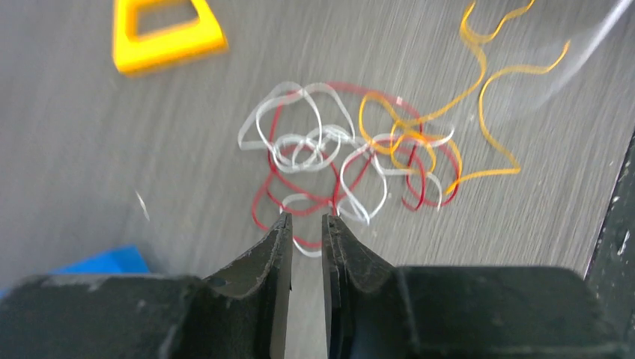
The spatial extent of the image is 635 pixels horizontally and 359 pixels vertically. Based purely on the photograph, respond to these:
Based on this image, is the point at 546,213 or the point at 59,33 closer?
the point at 546,213

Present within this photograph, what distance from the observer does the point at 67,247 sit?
0.939ft

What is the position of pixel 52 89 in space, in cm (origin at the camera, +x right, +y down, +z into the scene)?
(-24.2, -8.3, 29.1)

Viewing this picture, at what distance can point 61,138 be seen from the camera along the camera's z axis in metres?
0.289

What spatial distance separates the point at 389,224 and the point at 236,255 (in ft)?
0.438

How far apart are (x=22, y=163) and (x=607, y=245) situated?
0.513 meters

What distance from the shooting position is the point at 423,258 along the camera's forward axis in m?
0.271

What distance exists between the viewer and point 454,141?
0.894 feet

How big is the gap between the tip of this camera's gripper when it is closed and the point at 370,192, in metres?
0.135

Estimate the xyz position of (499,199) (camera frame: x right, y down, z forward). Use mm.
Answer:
(152, 16, 269)

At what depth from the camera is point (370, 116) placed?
0.277m

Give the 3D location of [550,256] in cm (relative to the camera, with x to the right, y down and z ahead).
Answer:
(19.3, 6.3, 26.6)

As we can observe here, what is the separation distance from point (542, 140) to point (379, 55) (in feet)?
0.508

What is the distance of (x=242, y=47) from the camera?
0.932 ft

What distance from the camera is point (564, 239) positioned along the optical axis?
266mm

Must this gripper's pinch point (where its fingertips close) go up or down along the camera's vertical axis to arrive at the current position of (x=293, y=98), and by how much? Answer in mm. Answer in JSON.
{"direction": "up", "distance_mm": 89}

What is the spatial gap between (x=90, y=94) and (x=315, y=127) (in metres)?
0.206

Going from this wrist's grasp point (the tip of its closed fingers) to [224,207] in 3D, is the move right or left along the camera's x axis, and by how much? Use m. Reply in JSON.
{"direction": "left", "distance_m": 0.078}

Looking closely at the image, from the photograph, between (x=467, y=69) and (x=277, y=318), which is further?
(x=467, y=69)

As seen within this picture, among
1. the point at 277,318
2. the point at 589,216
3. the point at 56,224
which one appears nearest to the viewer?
the point at 277,318

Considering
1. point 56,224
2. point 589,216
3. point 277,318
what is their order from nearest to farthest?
point 277,318
point 589,216
point 56,224

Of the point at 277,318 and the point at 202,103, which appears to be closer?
the point at 277,318

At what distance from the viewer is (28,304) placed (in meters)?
0.032

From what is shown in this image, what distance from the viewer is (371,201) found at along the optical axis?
275 millimetres

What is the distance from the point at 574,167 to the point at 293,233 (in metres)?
0.242

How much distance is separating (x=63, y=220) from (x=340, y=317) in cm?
32.4

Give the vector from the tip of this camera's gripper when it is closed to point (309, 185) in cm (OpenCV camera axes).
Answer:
(-0.3, -1.4, 12.8)
